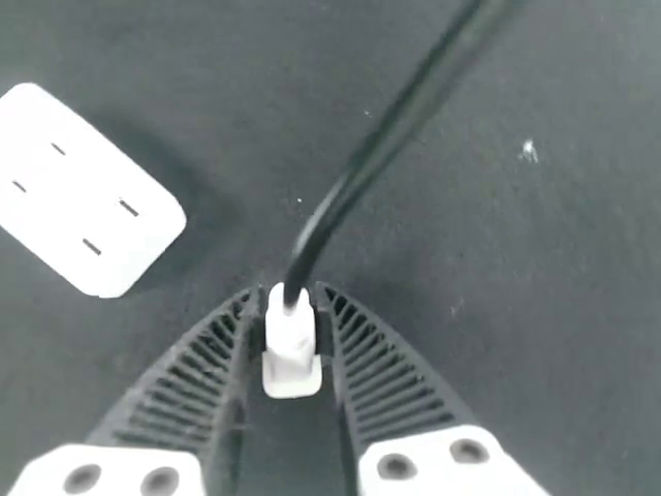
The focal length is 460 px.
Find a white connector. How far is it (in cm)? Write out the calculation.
Location: (290, 362)
Edges: (265, 341), (315, 341)
Span in the image = 315 - 265 = 50 px
Actual span ≈ 1.2 cm
Depth = focal length * actual span / span in the image = 460 * 1.2 / 50 = 11.0 cm
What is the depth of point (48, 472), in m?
0.073
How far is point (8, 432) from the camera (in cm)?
13.8
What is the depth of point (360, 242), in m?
0.143
